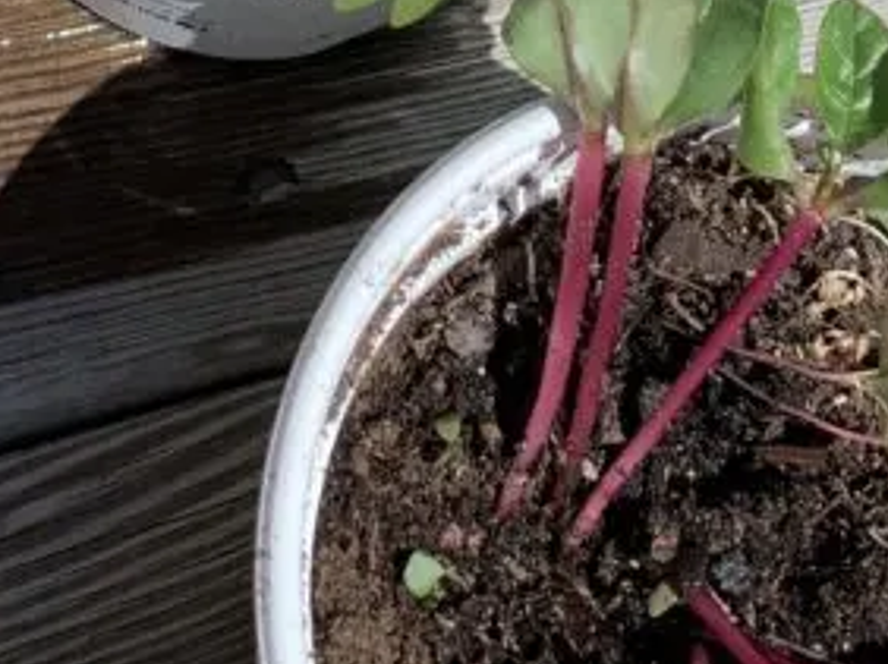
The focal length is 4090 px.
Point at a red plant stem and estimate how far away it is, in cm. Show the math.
Position in the image: (562, 319)
Endpoints: (518, 514), (603, 130)
Apparent span = √((603 - 518)² + (514 - 130)²) = 393 px
Physical span ≈ 4.3 cm
Depth = focal length × physical span / apparent span = 4090 × 4.3 / 393 = 44.8 cm
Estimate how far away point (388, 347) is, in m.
0.46
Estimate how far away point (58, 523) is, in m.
0.52
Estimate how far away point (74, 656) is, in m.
0.51
